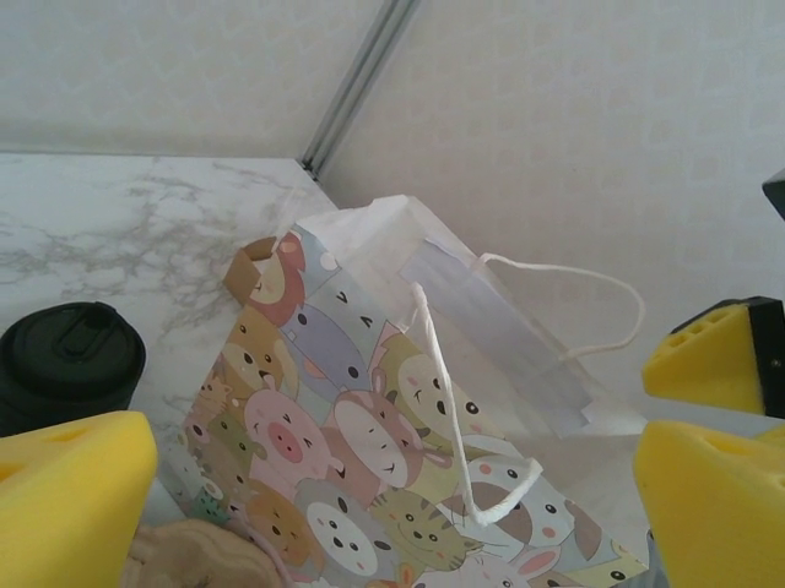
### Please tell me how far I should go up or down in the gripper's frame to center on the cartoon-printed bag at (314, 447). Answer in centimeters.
12.6 down

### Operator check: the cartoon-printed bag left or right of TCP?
left

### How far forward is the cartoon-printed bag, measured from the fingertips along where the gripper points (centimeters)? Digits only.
11.3

